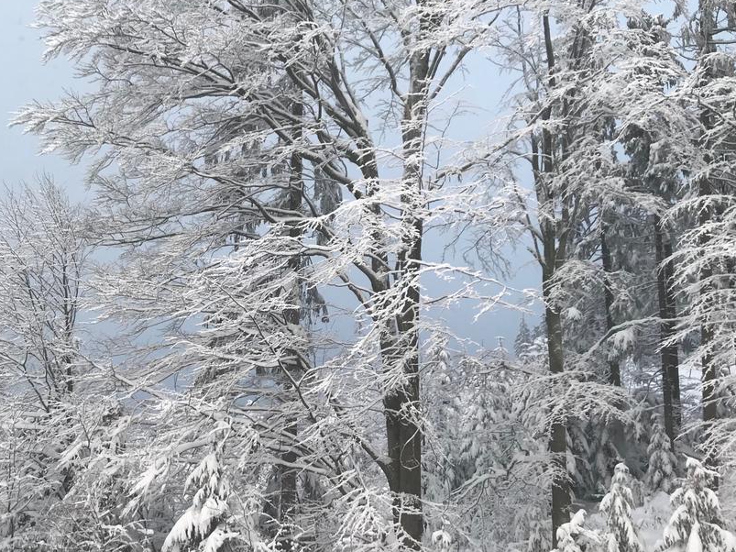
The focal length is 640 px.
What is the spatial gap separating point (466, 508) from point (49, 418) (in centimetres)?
565

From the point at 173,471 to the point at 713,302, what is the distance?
279 inches

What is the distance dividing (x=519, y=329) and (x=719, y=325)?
4217 centimetres

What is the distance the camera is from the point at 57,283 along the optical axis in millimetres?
11516

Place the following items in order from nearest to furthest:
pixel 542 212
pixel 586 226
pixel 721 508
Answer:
1. pixel 721 508
2. pixel 542 212
3. pixel 586 226

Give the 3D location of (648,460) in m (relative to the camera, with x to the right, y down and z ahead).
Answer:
(8.39, 5.59, 20.50)

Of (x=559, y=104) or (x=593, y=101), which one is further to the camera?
(x=559, y=104)

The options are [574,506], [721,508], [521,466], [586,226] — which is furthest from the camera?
[586,226]

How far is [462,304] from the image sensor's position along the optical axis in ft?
20.4

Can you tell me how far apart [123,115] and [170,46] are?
4.19 feet

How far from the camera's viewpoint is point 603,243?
2167 cm

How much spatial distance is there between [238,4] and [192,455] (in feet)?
17.2

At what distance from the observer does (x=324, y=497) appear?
7.90 m

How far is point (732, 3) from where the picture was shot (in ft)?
29.8

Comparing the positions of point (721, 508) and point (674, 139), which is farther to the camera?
point (674, 139)

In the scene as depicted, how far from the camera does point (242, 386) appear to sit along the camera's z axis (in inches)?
315

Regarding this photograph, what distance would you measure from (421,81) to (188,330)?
4.03 meters

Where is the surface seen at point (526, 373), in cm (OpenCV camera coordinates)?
(252, 158, 1074)

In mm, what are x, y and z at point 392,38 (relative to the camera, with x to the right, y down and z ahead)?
(305, -3148, 8658)

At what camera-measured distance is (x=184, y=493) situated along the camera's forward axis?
20.6 feet

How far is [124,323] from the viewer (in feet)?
25.0

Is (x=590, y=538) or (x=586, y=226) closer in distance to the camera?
(x=590, y=538)

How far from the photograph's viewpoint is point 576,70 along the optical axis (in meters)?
9.55
